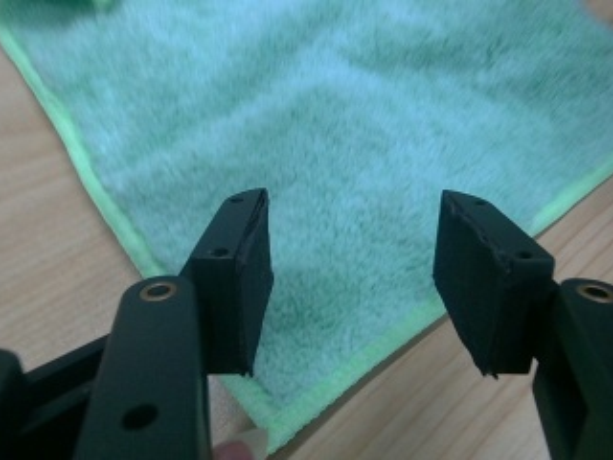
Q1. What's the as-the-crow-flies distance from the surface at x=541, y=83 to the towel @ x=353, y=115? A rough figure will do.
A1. 9 centimetres

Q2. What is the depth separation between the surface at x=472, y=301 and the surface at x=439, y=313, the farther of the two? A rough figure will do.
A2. 5 centimetres

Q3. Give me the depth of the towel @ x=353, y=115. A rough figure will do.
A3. 17 centimetres

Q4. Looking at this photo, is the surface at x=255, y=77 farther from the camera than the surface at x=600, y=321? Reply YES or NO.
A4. YES

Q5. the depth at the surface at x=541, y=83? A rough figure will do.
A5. 18 centimetres

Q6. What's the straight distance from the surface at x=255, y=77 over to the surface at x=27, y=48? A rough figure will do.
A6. 9 centimetres

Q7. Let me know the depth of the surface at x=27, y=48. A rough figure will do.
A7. 17 centimetres

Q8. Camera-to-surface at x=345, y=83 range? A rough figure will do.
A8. 17 centimetres

